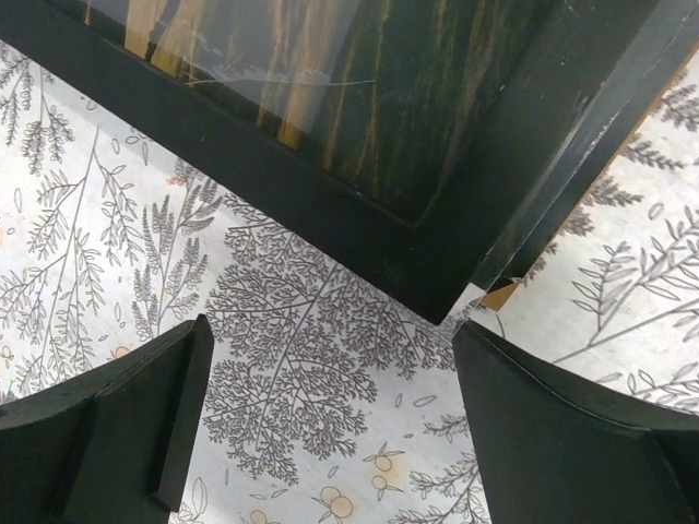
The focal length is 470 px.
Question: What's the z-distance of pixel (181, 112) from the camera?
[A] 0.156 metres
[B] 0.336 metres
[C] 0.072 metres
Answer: [A]

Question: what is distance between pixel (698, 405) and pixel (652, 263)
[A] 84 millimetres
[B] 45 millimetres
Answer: [B]

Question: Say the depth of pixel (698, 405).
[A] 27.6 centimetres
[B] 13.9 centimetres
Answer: [B]

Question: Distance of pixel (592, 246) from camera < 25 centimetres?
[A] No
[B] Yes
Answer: [B]

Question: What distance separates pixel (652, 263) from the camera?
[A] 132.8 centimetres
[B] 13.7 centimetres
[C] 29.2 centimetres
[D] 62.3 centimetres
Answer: [B]

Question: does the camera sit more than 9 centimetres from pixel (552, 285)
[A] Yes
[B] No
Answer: [A]

